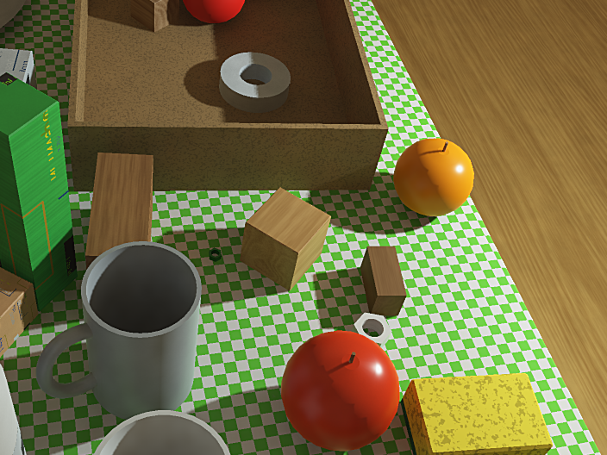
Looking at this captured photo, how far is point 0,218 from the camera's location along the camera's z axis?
532 mm

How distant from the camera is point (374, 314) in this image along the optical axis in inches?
24.52

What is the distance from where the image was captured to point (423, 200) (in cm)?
68.1

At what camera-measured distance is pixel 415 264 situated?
68.0 centimetres

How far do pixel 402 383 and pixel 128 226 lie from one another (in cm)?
23.4

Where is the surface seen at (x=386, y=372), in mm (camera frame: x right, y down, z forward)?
(55, 95, 527)

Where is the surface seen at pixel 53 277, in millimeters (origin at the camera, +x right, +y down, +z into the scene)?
(-184, 37, 587)

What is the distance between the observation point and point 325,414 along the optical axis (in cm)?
51.1

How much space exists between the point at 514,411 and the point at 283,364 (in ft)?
0.552

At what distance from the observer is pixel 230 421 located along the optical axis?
56.1 cm

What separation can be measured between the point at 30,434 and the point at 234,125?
280 mm

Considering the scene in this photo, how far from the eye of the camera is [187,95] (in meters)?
0.772

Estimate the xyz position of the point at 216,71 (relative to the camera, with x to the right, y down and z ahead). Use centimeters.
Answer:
(-8.7, -15.5, 80.1)

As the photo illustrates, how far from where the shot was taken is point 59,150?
51.3 centimetres

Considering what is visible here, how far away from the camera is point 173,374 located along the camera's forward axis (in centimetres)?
52.0

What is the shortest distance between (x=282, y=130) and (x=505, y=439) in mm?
293

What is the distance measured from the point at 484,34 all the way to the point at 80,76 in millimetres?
1480
